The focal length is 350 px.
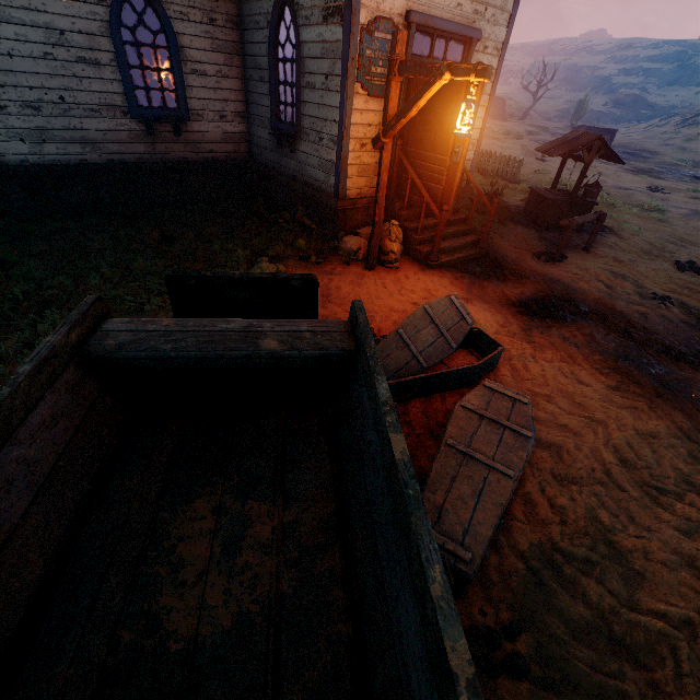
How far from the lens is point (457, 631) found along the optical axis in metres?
0.92

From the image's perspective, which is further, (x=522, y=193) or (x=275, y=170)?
(x=522, y=193)

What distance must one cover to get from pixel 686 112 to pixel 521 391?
52.6m

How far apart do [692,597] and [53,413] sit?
4.11 m

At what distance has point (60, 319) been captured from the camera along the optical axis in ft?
14.7

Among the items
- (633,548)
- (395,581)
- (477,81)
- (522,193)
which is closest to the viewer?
(395,581)

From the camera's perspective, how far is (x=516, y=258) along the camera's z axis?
310 inches

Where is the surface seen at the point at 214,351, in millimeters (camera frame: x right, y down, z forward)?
(-747, 9, 1936)

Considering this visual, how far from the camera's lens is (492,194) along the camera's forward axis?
42.0ft

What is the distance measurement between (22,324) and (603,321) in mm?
8333

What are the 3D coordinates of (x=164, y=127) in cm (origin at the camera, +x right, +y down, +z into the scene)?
(-411, -493, 775)

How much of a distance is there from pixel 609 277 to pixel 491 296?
330 centimetres

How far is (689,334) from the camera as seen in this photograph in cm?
575

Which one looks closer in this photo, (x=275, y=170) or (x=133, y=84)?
(x=275, y=170)

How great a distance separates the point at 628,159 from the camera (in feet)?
88.6

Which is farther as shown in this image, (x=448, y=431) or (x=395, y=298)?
(x=395, y=298)

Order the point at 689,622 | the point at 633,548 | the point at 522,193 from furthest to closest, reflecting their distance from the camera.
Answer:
the point at 522,193, the point at 633,548, the point at 689,622

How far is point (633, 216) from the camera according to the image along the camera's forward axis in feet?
39.9

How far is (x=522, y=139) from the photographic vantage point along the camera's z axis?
29172 millimetres

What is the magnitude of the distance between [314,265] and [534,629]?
5.82 metres

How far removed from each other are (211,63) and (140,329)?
28.1ft

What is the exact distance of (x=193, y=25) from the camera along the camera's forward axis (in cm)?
717

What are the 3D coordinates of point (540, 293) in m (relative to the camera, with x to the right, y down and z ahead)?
(3.51, -1.04, 6.45)
